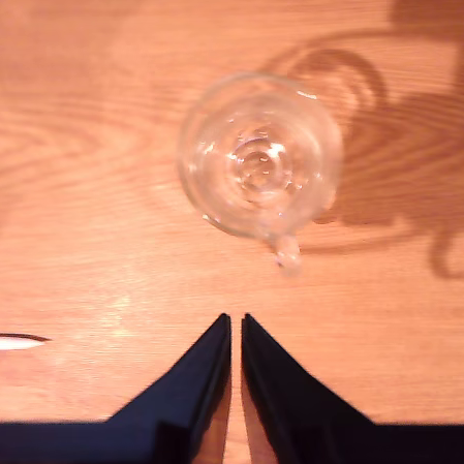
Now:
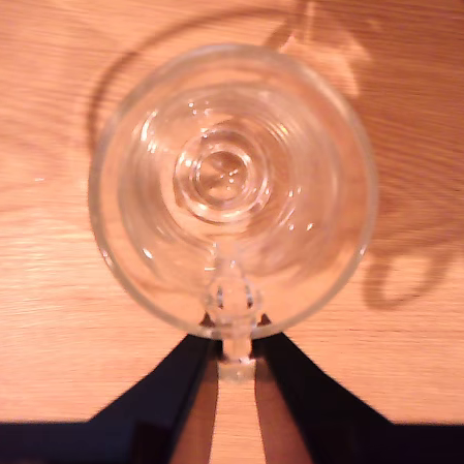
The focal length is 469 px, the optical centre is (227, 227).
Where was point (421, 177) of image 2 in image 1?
[420, 107]
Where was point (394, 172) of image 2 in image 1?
[397, 106]
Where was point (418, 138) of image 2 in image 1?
[412, 78]
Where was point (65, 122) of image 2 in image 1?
[150, 106]
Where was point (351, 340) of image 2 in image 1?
[384, 244]
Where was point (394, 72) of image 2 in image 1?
[385, 32]
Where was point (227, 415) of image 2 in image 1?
[292, 316]
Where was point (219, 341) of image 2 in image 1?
on the gripper
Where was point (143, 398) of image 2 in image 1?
on the gripper
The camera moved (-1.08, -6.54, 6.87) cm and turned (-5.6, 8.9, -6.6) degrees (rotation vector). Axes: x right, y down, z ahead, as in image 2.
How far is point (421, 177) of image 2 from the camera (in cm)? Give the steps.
In image 1: (420, 107)
Lens distortion: small
Corrected for the turn = (420, 107) rotated by (5.6, -8.9, 6.6) degrees = (358, 83)
Shift in y = 83 - 177 = -94 px
Pixels from centre = 83 - 227 = -144 px
Depth = (focal length * move down - pixels from centre * move ahead) / shift = (469 * (-6.54) - (-144) * 6.87) / (-94) = (-3067.26 - (-989.28)) / (-94) = -2077.98 / (-94) = 22.1 cm
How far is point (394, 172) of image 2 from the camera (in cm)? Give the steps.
In image 1: (397, 106)
Lens distortion: small
Corrected for the turn = (397, 106) rotated by (5.6, -8.9, 6.6) degrees = (337, 79)
Shift in y = 79 - 172 = -93 px
Pixels from centre = 79 - 227 = -148 px
Depth = (focal length * move down - pixels from centre * move ahead) / shift = (469 * (-6.54) - (-148) * 6.87) / (-93) = (-3067.26 - (-1016.76)) / (-93) = -2050.5 / (-93) = 22.0 cm
